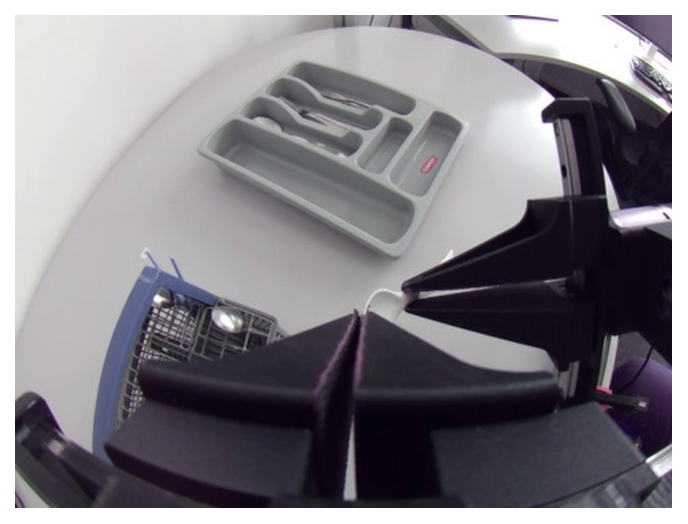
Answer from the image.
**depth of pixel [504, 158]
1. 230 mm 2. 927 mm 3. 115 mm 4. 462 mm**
4.

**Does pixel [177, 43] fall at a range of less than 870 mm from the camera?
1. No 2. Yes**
2.

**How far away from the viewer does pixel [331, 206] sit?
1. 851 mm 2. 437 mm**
2.

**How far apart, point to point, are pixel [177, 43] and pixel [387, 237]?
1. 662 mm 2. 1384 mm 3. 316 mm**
1.

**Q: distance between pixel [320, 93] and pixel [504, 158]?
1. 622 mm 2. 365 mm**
2.

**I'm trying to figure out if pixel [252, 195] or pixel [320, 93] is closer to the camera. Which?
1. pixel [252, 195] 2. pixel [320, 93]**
1.

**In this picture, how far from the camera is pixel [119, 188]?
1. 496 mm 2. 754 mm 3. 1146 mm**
1.

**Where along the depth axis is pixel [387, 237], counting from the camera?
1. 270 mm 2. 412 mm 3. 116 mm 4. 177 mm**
2.

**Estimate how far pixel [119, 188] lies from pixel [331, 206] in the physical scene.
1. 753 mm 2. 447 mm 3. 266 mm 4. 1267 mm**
2.

